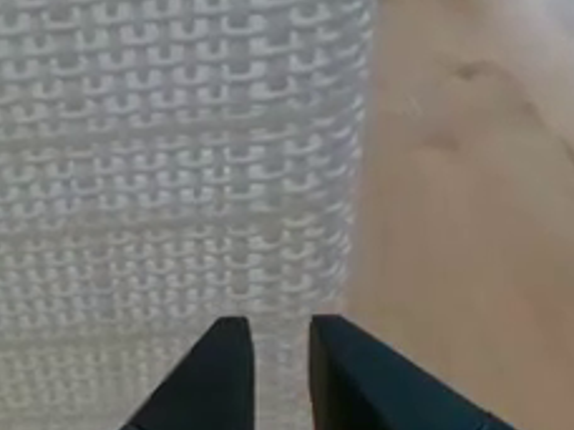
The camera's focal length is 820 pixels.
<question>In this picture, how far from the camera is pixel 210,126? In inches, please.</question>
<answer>5.3 in</answer>
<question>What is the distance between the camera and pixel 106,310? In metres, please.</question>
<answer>0.157 m</answer>
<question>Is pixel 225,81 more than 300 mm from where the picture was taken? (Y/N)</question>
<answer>N</answer>
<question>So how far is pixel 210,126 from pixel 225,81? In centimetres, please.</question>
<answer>0.9 cm</answer>
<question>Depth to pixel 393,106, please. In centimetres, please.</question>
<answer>45.4 cm</answer>
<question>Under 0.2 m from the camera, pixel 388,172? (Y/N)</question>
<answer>N</answer>
